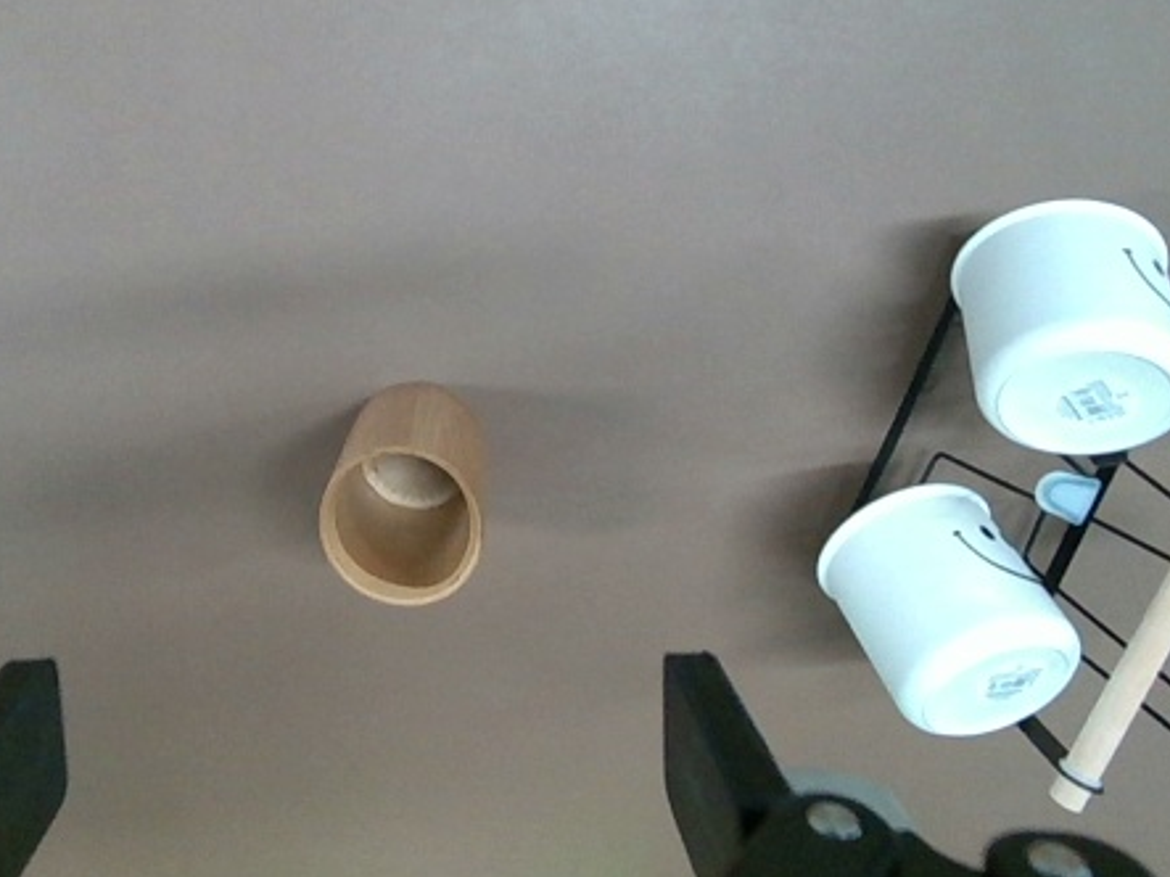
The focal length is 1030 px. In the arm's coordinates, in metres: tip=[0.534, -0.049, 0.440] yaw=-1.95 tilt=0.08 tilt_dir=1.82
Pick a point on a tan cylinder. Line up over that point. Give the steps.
Tan cylinder: at (402, 500)
Going straight down, the gripper lands at: (457, 274)
Offset right in the image ~ -0.033 m
Offset up in the image ~ -0.134 m
Image right, in the arm's axes = (cos(yaw), sin(yaw)) = (cos(-1.95), sin(-1.95)) = (-0.370, -0.929)
Image up, in the arm's axes = (-sin(yaw), cos(yaw)) = (0.929, -0.370)
Move = offset right * image right + offset up * image up = -0.033 * (-0.370, -0.929) + (-0.134) * (0.929, -0.370) = (-0.112, 0.080) m
Goal = tip + move = (0.534, -0.049) + (-0.112, 0.080) = (0.422, 0.031) m
Length of the move = sqrt((-0.112)**2 + 0.080**2) = 0.138 m
Lined up before moving (within 0.02 m)? 0.138 >= 0.02, so no
